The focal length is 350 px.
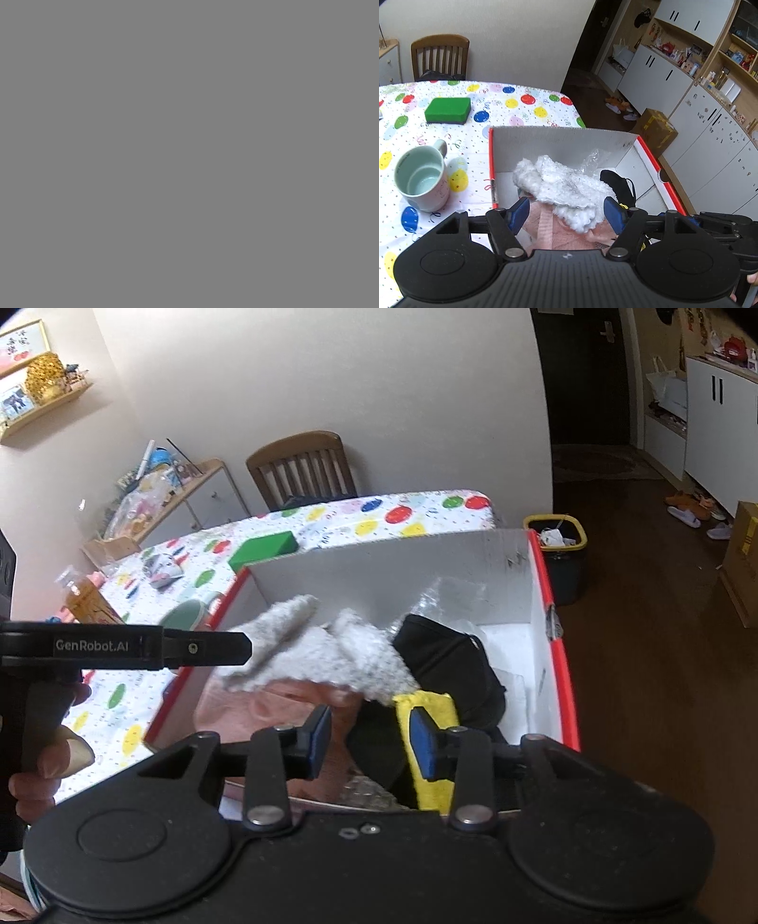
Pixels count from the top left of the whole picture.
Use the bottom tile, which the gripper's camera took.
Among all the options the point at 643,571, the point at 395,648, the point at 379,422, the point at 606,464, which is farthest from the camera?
the point at 606,464

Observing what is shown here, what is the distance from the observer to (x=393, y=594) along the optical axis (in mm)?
318

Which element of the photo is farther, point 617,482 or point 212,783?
point 617,482

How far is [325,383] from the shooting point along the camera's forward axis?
969mm

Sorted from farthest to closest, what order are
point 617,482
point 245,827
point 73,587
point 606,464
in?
1. point 606,464
2. point 617,482
3. point 73,587
4. point 245,827

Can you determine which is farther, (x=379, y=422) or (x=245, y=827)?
(x=379, y=422)

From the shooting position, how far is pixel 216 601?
0.51 meters

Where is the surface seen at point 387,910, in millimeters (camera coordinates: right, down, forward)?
(2, 40, 39)

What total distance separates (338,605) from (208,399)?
1.25m

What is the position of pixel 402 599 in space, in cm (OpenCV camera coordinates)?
(2.8, -3.0, 32.0)

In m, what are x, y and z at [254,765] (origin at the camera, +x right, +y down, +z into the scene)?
(-0.030, 0.034, 0.081)

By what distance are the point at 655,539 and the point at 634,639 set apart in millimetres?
730

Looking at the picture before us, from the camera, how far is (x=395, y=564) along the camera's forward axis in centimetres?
29.7

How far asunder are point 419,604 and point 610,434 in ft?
9.28

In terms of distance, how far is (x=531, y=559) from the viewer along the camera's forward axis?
24.3 cm

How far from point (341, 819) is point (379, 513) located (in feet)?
1.73

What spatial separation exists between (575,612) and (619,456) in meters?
1.77

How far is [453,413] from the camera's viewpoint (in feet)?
3.21

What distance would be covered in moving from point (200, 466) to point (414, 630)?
1406mm

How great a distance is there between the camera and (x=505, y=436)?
1.00 meters

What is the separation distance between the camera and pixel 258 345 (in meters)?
0.87

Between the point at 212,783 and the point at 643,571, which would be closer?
the point at 212,783

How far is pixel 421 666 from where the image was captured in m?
0.23
